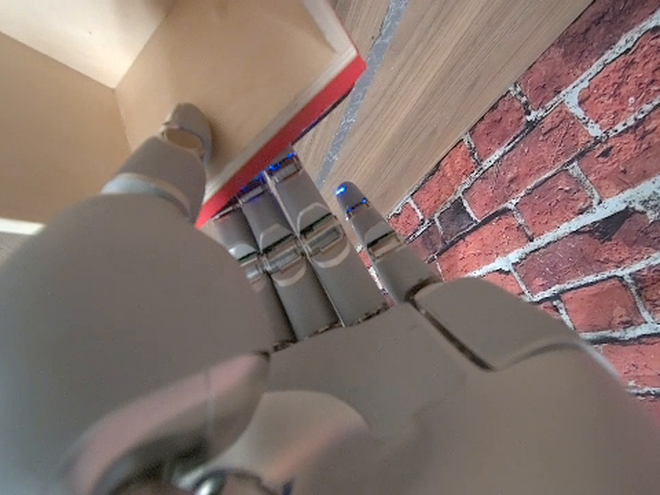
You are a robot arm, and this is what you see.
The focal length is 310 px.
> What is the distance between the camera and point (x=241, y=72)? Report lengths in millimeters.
118 millimeters.
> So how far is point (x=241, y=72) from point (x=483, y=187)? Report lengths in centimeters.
48.2 centimeters.
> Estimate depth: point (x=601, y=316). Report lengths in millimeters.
416 millimeters.
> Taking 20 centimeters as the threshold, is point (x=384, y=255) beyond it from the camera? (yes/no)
No.
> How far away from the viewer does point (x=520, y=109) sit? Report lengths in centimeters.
42.9 centimeters.
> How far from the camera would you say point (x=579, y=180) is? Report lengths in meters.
0.396 meters.
